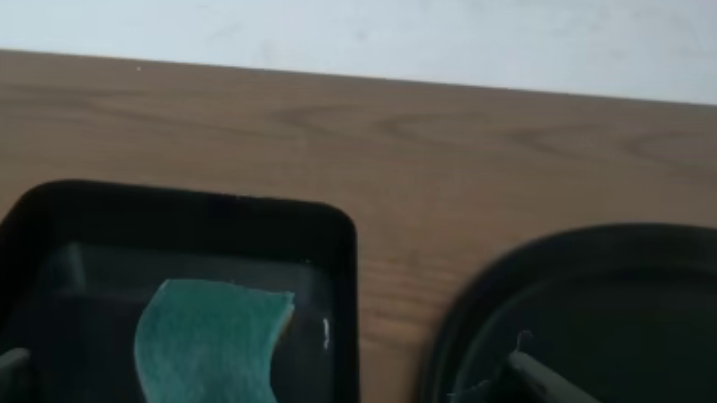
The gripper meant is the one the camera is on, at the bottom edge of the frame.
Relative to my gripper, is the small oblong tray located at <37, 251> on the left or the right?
Confirmed: left.
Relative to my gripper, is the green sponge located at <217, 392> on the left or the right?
Confirmed: left.
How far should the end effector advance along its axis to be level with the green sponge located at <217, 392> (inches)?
About 4.6 in.
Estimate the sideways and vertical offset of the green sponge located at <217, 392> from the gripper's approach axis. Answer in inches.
Aligning the claw with the green sponge located at <217, 392> in the gripper's frame takes 0.8 in to the left and 4.8 in down.
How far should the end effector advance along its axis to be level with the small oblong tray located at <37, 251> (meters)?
Close to 0.225 m.
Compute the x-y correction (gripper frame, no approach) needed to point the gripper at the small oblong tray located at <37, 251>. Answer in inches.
Move 5.2 in to the left and 5.0 in down.
